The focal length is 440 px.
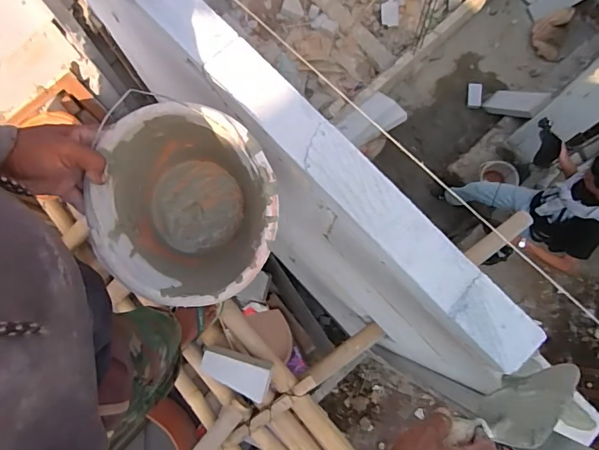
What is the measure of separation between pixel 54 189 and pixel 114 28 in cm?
79.8

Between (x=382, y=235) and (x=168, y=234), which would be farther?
(x=168, y=234)

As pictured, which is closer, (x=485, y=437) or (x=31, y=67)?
(x=485, y=437)

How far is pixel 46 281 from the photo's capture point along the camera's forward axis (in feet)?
1.134

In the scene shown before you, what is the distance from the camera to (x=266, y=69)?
2.156 feet

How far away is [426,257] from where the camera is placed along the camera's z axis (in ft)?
1.971

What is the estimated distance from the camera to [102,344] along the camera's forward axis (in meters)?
0.504

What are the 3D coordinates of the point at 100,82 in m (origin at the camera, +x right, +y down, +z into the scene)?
(-0.634, -0.451, 1.401)

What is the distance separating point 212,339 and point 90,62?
91.1cm

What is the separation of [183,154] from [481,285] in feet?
1.652

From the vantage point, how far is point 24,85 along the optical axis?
1183 mm

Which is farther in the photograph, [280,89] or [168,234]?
[168,234]

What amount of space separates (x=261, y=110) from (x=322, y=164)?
0.120 m

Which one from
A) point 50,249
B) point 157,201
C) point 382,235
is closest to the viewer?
point 50,249

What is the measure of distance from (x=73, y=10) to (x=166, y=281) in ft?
2.910

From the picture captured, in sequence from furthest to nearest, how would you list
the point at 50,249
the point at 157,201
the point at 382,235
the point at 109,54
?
1. the point at 109,54
2. the point at 157,201
3. the point at 382,235
4. the point at 50,249

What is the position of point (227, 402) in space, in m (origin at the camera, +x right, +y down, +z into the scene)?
(-0.210, 0.517, 1.286)

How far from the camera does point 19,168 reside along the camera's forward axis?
1.564 ft

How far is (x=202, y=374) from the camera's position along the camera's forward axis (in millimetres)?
1316

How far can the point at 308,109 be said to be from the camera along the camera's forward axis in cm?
63.7

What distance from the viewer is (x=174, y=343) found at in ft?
2.692

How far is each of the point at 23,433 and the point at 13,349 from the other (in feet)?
0.164

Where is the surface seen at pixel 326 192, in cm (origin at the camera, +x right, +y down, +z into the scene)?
(3.9, -4.6, 62.3)
